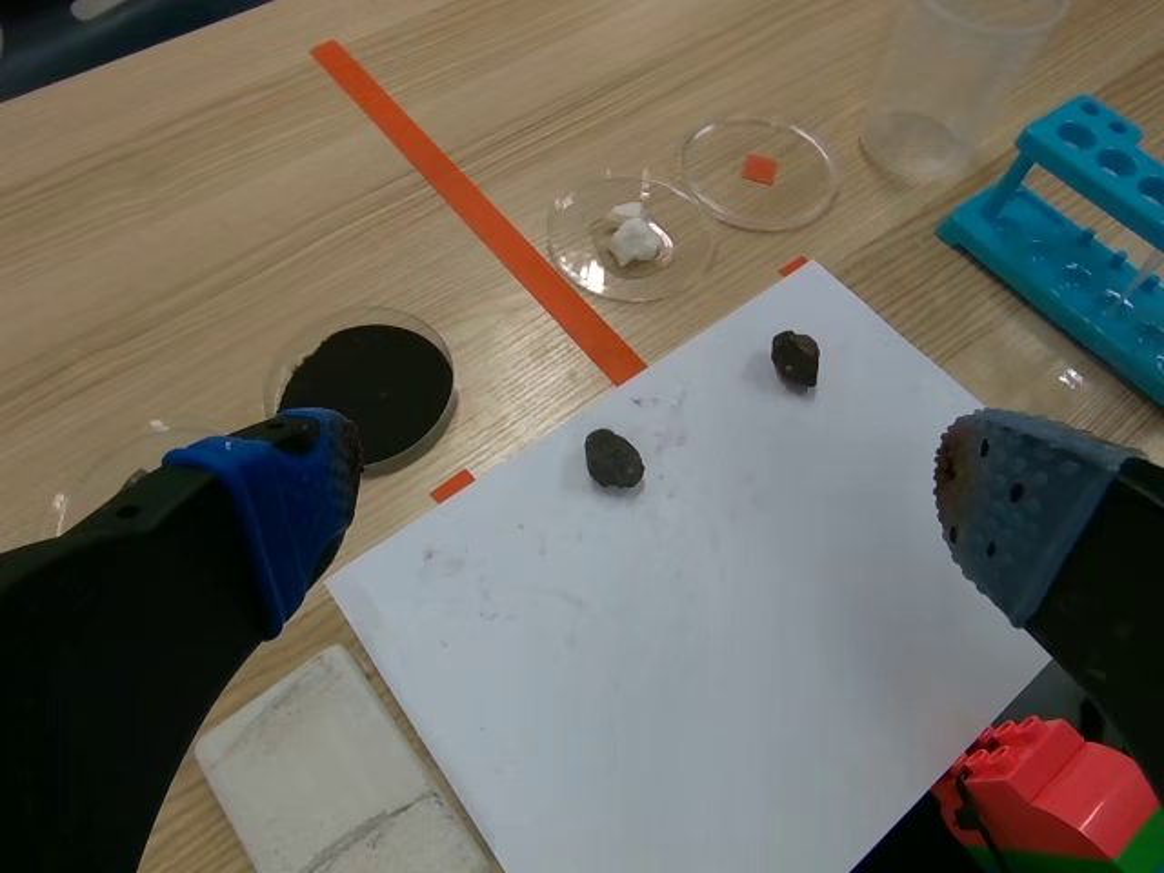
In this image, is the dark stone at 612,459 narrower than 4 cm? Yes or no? Yes.
